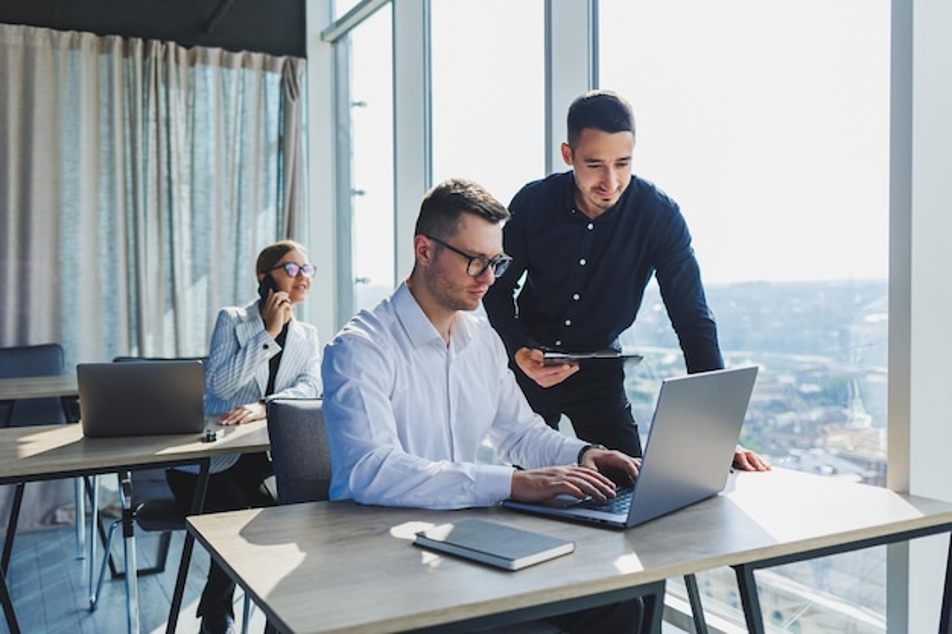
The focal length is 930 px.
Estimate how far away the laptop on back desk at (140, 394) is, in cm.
288.1
